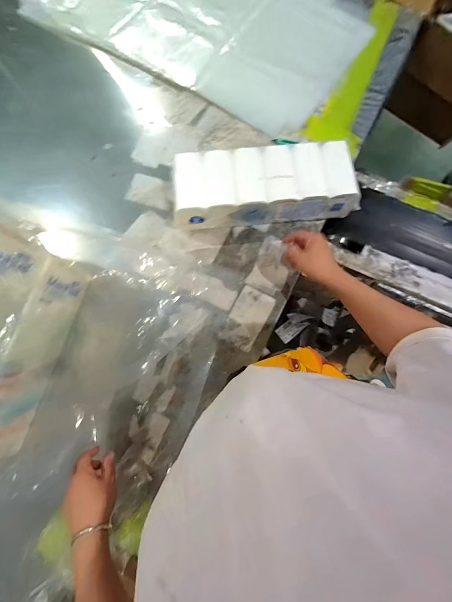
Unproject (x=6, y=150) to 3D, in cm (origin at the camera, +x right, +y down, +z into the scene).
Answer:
(-56.7, -38.9, 67.4)

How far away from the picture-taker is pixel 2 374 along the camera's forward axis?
422 millimetres

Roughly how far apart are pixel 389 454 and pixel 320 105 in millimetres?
808

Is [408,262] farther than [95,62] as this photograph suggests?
No

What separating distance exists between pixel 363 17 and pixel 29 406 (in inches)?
50.24

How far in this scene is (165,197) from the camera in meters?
0.631

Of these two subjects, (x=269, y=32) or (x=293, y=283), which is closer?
(x=293, y=283)

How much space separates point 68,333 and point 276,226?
510 millimetres

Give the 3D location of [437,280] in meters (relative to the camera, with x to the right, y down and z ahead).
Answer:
(0.469, -0.045, 0.578)

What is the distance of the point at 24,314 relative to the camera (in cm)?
44.2

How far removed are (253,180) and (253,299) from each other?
0.247 metres

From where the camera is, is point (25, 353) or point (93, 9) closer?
point (25, 353)

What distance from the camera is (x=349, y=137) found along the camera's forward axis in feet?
2.057

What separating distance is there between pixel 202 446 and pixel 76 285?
1.400 feet

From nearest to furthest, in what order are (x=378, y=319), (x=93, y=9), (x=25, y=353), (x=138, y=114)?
(x=378, y=319) < (x=25, y=353) < (x=138, y=114) < (x=93, y=9)

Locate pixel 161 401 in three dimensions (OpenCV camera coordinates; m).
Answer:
(-0.129, 0.201, 0.523)

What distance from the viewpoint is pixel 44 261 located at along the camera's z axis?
1.470 feet

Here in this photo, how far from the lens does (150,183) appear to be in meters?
0.645

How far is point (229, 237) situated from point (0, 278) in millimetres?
421

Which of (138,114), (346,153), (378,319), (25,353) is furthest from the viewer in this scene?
(138,114)

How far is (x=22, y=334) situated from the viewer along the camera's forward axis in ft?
1.475

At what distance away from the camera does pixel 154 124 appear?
2.173 feet

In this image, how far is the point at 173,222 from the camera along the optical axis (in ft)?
2.029
